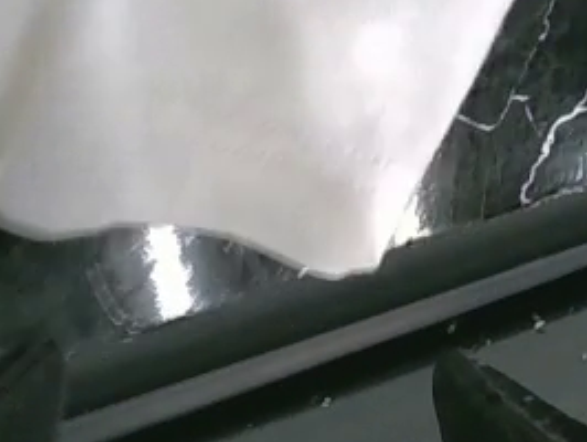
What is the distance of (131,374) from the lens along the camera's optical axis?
18.4 cm

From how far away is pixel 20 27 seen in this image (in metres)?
0.123

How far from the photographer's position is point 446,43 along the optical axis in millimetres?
152

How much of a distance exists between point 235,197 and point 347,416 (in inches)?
3.49

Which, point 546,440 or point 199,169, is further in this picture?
point 199,169

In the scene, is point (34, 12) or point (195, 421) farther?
point (195, 421)

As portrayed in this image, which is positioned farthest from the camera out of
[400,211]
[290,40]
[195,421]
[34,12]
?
[195,421]

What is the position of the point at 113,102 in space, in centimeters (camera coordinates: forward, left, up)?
(13.4, 2.8, 1.8)

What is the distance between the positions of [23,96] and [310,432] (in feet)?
0.407

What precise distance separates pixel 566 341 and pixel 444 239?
66 mm

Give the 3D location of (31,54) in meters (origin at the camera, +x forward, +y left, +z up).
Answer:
(0.125, 0.038, 0.024)

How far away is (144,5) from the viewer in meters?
0.129

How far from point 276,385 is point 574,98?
0.093 meters

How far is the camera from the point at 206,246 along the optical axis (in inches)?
6.68

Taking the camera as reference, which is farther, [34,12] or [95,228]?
[95,228]

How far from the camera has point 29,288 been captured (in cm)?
15.8

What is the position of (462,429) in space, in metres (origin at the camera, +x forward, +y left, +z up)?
(0.136, -0.027, -0.033)

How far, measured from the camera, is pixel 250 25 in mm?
139

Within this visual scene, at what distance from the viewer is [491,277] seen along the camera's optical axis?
21.4 centimetres

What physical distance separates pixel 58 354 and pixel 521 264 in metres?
0.120

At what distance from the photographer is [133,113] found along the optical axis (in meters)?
0.137

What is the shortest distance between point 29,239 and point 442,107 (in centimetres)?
7.9

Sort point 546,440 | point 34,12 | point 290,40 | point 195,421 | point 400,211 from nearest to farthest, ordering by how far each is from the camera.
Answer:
1. point 546,440
2. point 34,12
3. point 290,40
4. point 400,211
5. point 195,421
